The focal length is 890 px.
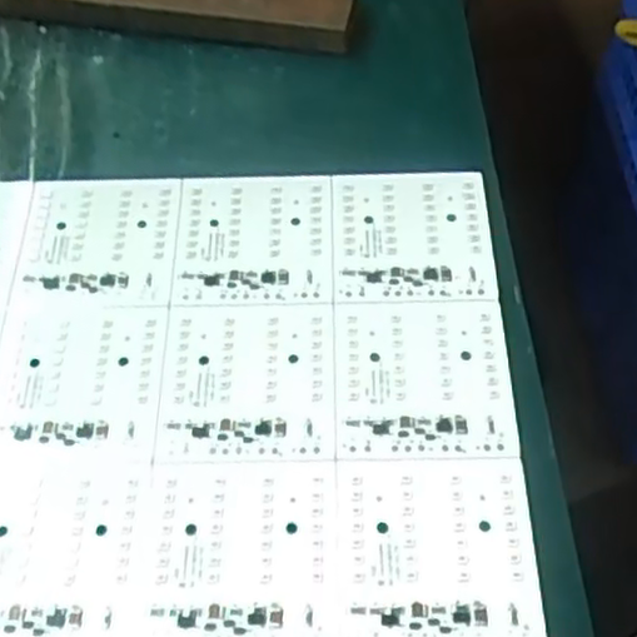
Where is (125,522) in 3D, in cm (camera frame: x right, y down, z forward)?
(-5.8, 6.1, 27.1)

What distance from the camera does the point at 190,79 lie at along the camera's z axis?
0.368 m

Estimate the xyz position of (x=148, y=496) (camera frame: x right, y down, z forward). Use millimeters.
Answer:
(-52, 54, 275)

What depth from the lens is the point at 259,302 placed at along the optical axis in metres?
0.308

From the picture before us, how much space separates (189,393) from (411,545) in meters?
0.085

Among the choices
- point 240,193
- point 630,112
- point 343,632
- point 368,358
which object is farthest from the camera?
point 630,112

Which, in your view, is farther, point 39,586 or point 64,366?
point 64,366

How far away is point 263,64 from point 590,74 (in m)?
0.715

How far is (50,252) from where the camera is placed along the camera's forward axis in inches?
12.60

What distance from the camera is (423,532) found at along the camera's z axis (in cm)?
26.6

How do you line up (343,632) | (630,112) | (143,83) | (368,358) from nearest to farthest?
1. (343,632)
2. (368,358)
3. (143,83)
4. (630,112)

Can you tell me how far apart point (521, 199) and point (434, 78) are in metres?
0.696

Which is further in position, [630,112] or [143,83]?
[630,112]

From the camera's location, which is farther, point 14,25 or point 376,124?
point 14,25

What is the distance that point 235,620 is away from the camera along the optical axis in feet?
0.836

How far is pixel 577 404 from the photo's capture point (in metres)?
0.967

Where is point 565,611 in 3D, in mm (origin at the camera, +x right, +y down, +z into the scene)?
(71, 84, 261)

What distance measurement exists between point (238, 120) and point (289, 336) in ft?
0.334

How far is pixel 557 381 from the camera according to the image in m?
0.987

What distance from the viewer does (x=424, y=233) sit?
321mm

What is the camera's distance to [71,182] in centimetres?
33.6

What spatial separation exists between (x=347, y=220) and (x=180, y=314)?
70 millimetres

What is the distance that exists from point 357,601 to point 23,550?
100 millimetres
